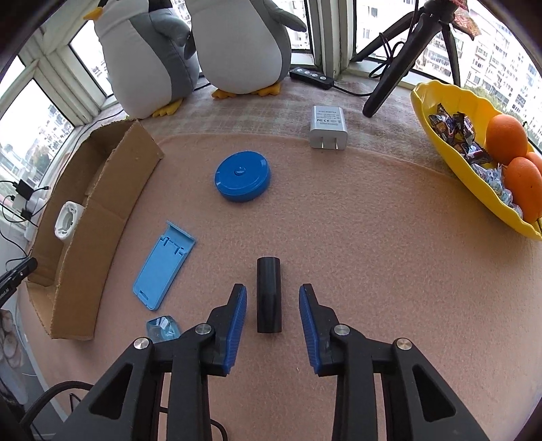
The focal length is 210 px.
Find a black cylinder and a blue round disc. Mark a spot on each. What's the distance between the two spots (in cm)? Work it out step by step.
Black cylinder: at (268, 294), depth ≈ 13.2 cm
Blue round disc: at (242, 175), depth ≈ 17.2 cm
Difference in the image plane ≈ 9.2 cm
Depth difference = 17.2 - 13.2 = 4.0 cm
Distance = √(difference in the image plane² + depth difference²) = √(9.2² + 4.0²) = 10.0 cm
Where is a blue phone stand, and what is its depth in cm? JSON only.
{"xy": [164, 265], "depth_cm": 16.5}
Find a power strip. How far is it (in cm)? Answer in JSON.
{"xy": [309, 76], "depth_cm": 22.9}
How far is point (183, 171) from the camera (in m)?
0.207
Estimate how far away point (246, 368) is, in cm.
12.9
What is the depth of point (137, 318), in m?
0.155
